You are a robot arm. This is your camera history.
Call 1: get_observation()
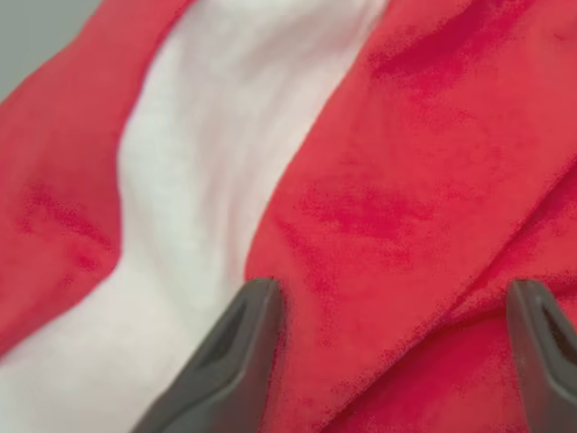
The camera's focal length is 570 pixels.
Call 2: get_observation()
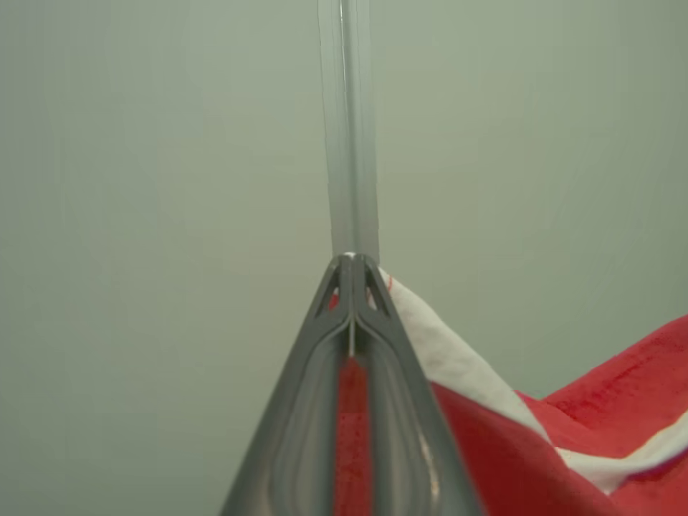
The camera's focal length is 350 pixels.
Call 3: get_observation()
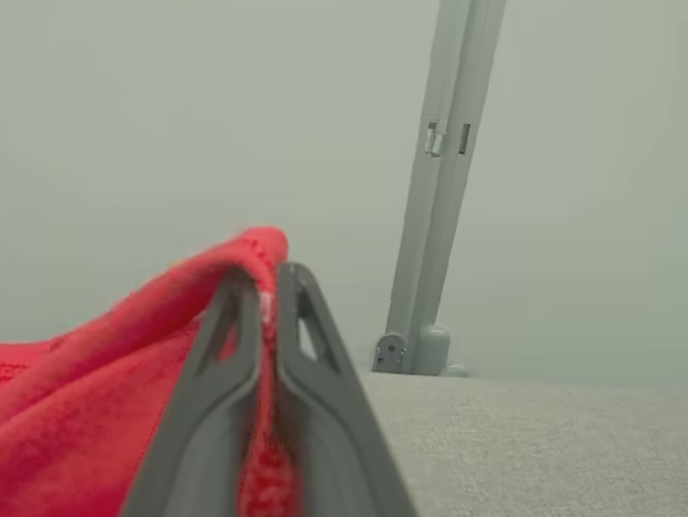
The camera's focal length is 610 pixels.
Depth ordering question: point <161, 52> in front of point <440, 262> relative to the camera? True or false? True
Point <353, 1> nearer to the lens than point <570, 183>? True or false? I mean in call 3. True
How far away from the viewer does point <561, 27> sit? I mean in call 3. Approx. 67.7 centimeters
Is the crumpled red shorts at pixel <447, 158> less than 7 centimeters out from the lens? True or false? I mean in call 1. False
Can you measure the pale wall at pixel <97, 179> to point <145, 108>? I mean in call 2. Approx. 9.7 centimeters
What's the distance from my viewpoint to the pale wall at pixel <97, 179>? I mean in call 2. Approx. 38.6 centimeters
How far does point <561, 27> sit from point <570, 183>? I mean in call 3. Approx. 17.5 centimeters
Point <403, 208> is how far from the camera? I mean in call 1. Approx. 11.2 centimeters
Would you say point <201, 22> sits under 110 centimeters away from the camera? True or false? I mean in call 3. True
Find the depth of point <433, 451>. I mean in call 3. Approx. 37.6 centimeters
